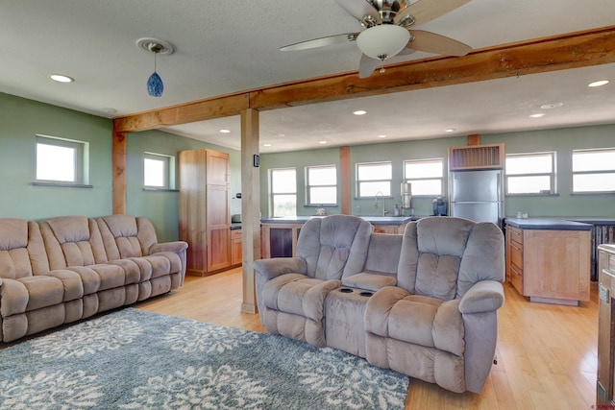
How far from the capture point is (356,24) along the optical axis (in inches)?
85.0

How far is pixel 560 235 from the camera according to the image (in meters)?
3.56

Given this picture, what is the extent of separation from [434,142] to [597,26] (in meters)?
3.90

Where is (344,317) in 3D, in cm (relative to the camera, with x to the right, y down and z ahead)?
(29, 88, 238)

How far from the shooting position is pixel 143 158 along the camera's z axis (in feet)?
16.4

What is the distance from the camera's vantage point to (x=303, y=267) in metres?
3.13

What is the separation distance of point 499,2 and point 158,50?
2473 mm

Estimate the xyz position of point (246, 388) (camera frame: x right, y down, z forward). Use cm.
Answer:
(-39, 119, 197)

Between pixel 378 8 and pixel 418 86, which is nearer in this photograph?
pixel 378 8

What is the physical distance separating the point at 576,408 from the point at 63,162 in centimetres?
566

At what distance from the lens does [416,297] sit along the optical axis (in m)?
2.31

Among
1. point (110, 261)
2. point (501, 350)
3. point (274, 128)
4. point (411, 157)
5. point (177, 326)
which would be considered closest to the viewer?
point (501, 350)

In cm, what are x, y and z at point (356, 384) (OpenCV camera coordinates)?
(33, 119, 202)

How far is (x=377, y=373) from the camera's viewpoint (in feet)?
7.06

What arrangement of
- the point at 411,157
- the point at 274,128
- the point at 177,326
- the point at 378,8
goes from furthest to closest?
1. the point at 411,157
2. the point at 274,128
3. the point at 177,326
4. the point at 378,8

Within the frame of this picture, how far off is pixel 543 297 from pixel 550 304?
10 cm

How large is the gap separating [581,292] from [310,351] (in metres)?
3.27

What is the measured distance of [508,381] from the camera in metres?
2.08

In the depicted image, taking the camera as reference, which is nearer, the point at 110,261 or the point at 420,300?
the point at 420,300

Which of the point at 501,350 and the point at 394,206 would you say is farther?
the point at 394,206

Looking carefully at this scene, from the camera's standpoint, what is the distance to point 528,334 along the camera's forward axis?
2.80 metres

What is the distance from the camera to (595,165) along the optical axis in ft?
16.7

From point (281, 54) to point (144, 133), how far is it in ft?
11.1
